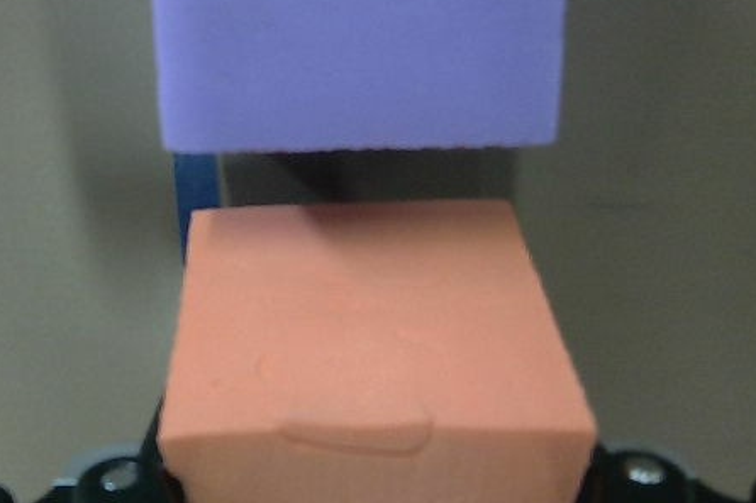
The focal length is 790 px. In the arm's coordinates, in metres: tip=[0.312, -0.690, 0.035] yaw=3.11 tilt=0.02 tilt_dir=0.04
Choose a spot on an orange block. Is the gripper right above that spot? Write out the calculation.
Orange block: pixel (373, 375)
Going straight down, the gripper lands at: (359, 394)
Gap right in the image ≈ 0.001 m
Gap up in the image ≈ 0.021 m
Image right, in the arm's axes = (cos(yaw), sin(yaw)) = (cos(3.11), sin(3.11)) = (-1.000, 0.032)
Image up, in the arm's axes = (-sin(yaw), cos(yaw)) = (-0.032, -1.000)
Move = gap right × image right + gap up × image up = 0.001 × (-1.000, 0.032) + 0.021 × (-0.032, -1.000) = (-0.002, -0.021) m
New position = tip + move = (0.312, -0.690) + (-0.002, -0.021) = (0.310, -0.711) m
Distance to move = √((-0.002)² + (-0.021)²) = 0.021 m
Lined up (within 0.02 m)? 0.021 ≥ 0.02, so no
